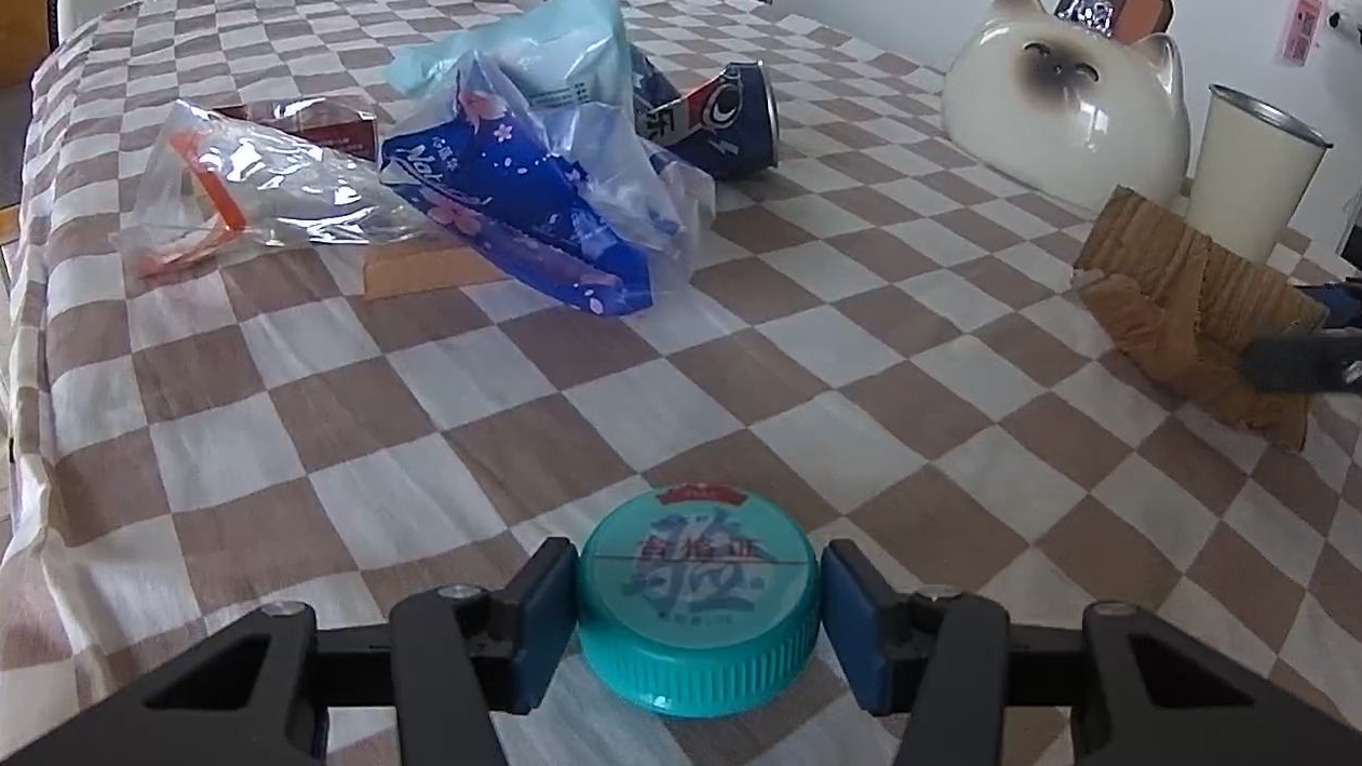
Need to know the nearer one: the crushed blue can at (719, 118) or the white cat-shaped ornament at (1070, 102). the crushed blue can
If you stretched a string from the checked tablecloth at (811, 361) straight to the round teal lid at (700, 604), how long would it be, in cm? approximately 14.4 centimetres
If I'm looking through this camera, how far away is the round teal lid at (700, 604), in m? approximately 0.130 metres
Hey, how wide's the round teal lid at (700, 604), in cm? approximately 4.0 centimetres
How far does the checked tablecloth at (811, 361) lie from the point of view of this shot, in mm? approximately 263 millimetres
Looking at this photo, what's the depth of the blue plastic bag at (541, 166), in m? approximately 0.249 metres
